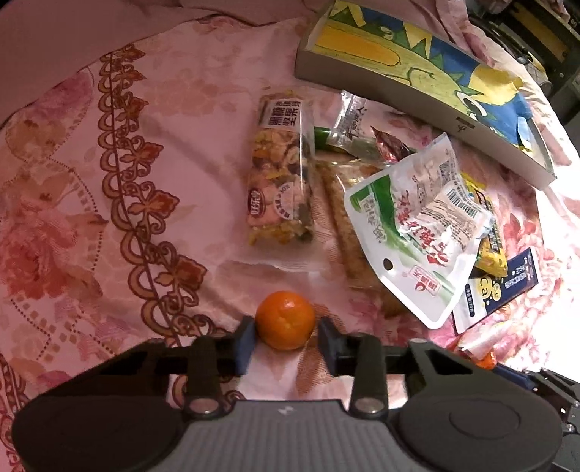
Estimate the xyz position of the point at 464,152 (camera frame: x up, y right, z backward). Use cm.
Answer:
(9.7, 19.7, -26.6)

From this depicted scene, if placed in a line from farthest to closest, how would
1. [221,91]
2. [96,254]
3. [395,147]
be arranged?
[221,91]
[395,147]
[96,254]

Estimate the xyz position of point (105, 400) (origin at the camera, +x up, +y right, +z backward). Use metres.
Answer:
(-0.040, -0.046, -0.050)

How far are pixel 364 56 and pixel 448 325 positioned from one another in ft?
1.06

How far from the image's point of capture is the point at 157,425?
0.05 metres

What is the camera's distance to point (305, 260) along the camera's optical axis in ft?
0.57

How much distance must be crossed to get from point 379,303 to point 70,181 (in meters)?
0.24

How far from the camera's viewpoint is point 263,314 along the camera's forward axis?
0.485 feet

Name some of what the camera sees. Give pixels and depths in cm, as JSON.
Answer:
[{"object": "small orange", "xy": [285, 320], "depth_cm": 14.5}, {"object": "nut mix bar", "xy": [279, 170], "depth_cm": 16.9}, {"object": "pink floral cloth", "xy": [95, 181], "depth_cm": 16.7}]

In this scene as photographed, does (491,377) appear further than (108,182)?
No

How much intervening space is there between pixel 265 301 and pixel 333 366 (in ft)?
0.21

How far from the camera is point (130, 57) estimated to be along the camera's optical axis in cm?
21.5

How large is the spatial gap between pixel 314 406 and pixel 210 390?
0.03 metres

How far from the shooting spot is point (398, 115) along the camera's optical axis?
260mm

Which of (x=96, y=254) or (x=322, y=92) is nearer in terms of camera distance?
(x=96, y=254)

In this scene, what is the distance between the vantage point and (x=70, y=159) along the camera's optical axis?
168 mm

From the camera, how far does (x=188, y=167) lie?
18.6cm

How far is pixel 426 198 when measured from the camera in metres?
0.19
